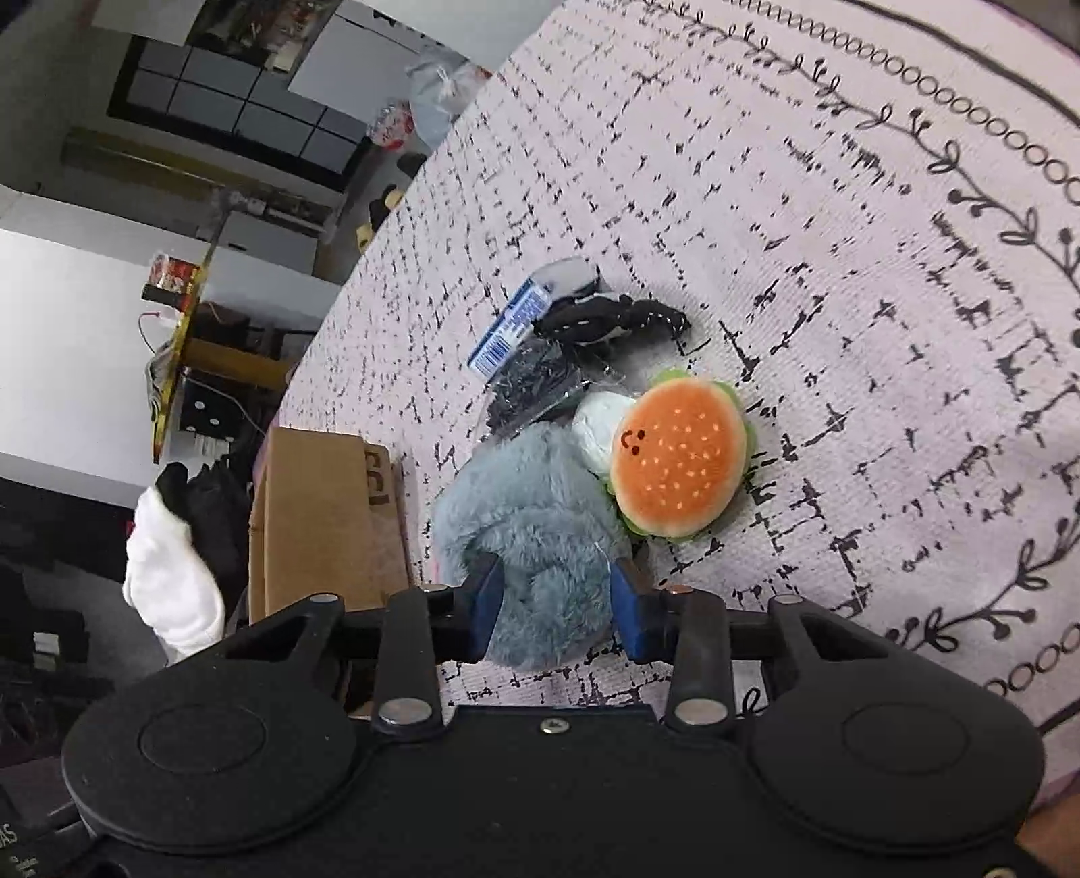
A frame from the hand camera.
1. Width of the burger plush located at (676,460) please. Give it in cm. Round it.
Close to 5 cm.
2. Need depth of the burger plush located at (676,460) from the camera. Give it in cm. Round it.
About 17 cm from the camera.
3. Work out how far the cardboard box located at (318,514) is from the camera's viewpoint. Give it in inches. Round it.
Roughly 12 in from the viewpoint.
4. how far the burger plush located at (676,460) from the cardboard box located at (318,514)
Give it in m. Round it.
Close to 0.24 m.
